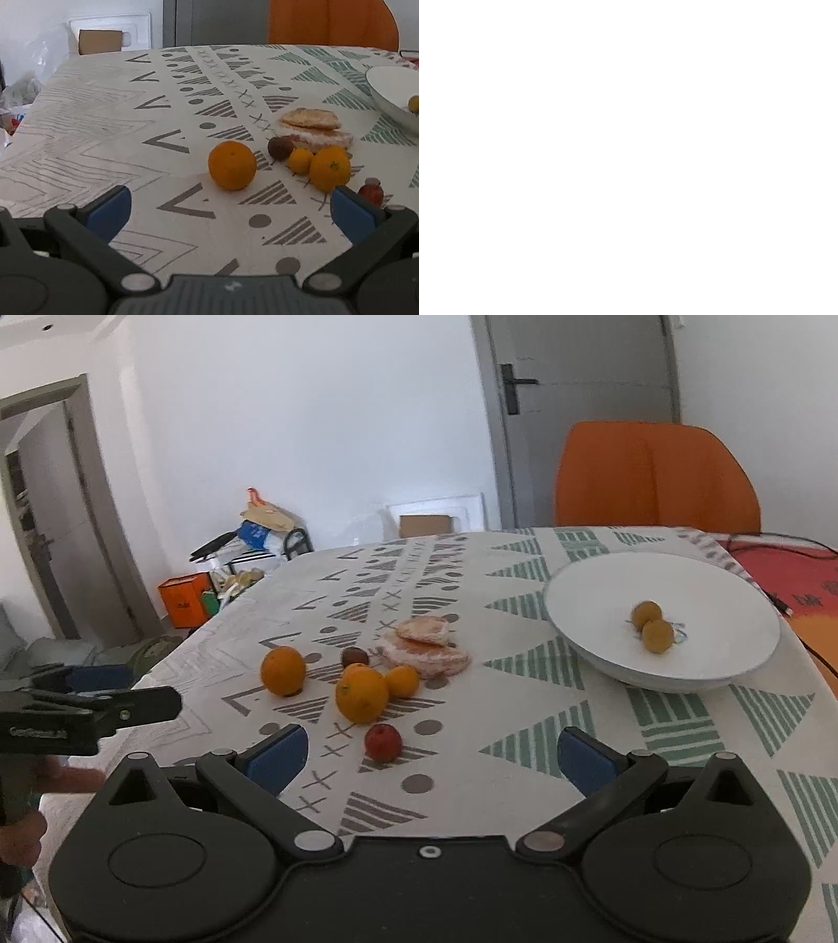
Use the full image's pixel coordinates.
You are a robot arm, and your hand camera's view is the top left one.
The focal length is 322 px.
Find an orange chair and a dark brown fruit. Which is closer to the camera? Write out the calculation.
Orange chair: pixel (330, 8), depth ≈ 92.7 cm
Dark brown fruit: pixel (279, 147), depth ≈ 30.8 cm
Depths: 30.8 < 92.7
Closer to the camera: dark brown fruit
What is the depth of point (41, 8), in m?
1.439
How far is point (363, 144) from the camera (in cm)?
34.5
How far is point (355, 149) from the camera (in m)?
0.335
